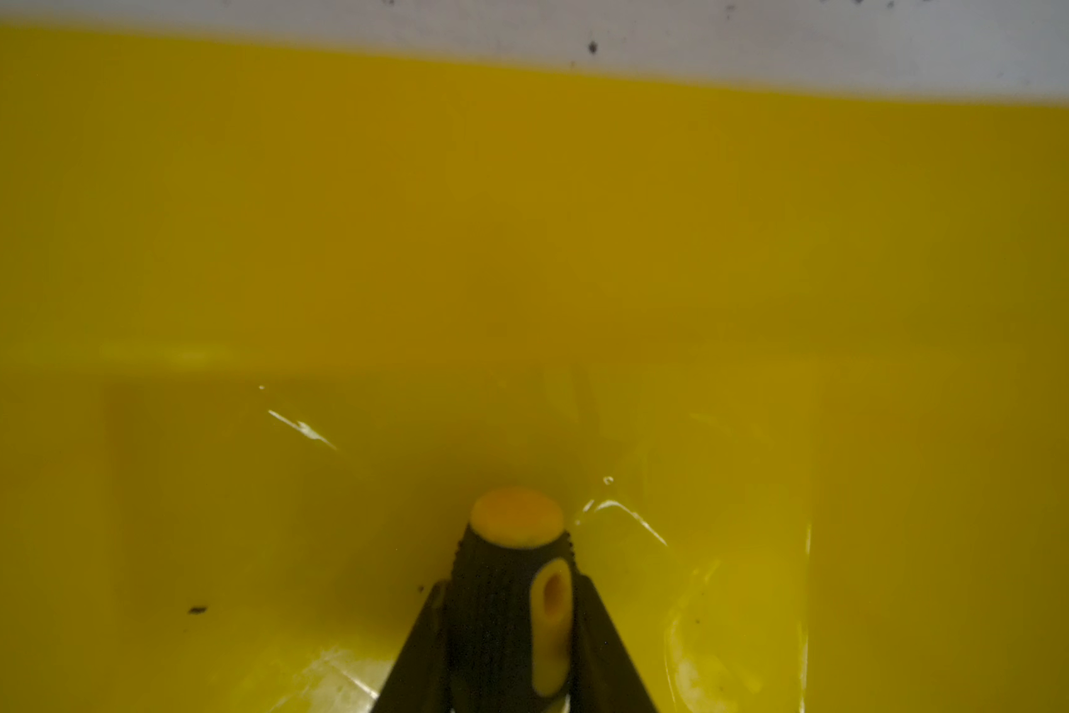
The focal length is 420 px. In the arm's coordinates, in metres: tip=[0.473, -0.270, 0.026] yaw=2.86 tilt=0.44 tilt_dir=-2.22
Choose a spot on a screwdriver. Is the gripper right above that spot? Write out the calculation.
Screwdriver: at (505, 608)
Where the gripper would land: (511, 610)
Error right in the image ≈ -0.005 m
Error up in the image ≈ 0.012 m
Image right, in the arm's axes = (cos(yaw), sin(yaw)) = (cos(2.86), sin(2.86)) = (-0.961, 0.278)
Image up, in the arm's axes = (-sin(yaw), cos(yaw)) = (-0.278, -0.961)
Move = error right * image right + error up * image up = -0.005 * (-0.961, 0.278) + 0.012 * (-0.278, -0.961) = (0.001, -0.013) m
Target = tip + move = (0.473, -0.270) + (0.001, -0.013) = (0.474, -0.283) m
Distance to move = sqrt(0.001^2 + (-0.013)^2) = 0.013 m
Lined up (within 0.02 m)? 0.013 < 0.02, so yes
